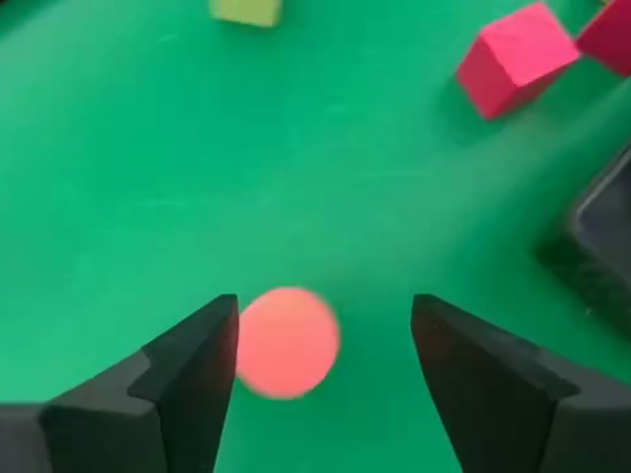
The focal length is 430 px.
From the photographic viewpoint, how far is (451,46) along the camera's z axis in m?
0.21

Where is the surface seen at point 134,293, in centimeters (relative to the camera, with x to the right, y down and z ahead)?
(-7.8, 2.5, 17.9)

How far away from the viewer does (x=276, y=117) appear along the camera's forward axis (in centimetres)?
19.6

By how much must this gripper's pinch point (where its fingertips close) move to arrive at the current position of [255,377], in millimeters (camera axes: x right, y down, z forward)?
(-20, 22, 15)

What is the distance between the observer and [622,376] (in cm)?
18.1

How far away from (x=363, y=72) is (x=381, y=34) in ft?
0.07

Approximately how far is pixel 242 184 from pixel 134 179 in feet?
0.16

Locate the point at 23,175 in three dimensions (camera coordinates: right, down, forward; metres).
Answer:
(-0.135, -0.028, 0.186)

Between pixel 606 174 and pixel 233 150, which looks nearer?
pixel 606 174

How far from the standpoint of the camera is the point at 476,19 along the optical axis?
0.691 ft

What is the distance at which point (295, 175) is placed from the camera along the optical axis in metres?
0.19

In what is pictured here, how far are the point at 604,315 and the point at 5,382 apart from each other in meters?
0.25

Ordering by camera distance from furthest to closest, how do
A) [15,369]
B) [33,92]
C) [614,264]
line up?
[33,92]
[15,369]
[614,264]

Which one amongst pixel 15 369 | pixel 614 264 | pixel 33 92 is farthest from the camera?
pixel 33 92

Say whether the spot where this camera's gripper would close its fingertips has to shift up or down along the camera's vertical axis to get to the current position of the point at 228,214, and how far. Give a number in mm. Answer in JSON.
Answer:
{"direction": "up", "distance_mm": 30}

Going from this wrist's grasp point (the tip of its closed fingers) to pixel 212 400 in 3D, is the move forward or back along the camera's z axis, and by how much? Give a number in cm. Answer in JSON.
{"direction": "back", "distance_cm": 3.0}

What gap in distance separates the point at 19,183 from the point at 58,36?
0.08m

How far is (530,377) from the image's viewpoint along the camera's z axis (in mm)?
65

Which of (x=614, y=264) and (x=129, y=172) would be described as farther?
(x=129, y=172)

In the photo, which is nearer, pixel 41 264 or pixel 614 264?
pixel 614 264

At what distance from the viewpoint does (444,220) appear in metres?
0.19

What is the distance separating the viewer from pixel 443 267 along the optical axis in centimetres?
18.7

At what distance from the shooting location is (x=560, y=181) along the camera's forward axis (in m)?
0.20

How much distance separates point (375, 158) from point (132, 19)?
137 mm

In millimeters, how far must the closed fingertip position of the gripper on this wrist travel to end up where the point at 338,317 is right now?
73

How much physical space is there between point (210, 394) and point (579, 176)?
18.9cm

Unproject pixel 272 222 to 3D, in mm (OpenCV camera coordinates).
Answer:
(-19, -6, 187)
